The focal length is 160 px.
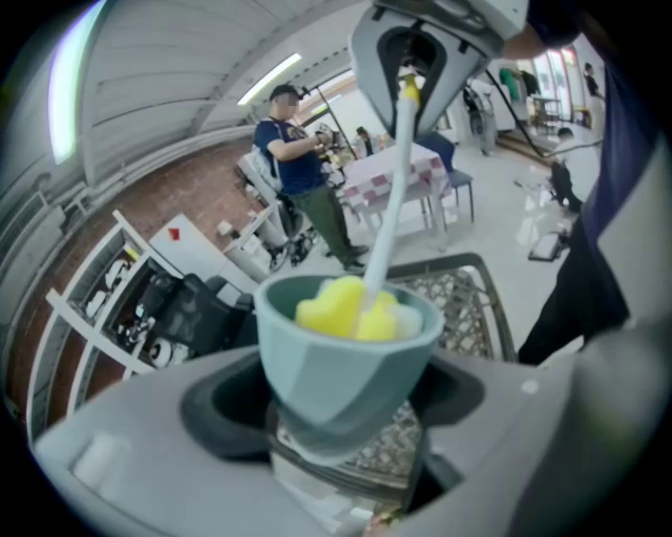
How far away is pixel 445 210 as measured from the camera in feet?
4.989

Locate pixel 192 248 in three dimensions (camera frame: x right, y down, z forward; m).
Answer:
(-1.625, -0.237, 1.393)

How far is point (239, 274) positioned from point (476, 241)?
8.627 ft

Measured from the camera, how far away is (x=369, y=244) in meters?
1.830

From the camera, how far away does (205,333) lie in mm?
894

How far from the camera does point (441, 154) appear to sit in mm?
1121

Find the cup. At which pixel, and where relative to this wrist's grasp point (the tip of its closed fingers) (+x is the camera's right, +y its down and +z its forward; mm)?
(341,356), offset (-7, -27, -66)

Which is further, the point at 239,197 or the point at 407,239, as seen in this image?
the point at 239,197

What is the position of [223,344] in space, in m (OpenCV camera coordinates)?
(-0.869, 0.573, 0.975)

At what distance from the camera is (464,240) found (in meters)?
1.170

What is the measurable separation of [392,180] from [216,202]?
2910mm

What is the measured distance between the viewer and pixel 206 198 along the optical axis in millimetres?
2086

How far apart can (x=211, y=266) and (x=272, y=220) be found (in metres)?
1.588

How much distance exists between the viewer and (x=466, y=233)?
1.201m

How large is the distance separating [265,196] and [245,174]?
0.673m

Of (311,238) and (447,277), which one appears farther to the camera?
(311,238)

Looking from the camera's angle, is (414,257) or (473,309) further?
(414,257)

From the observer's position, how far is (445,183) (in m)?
0.732
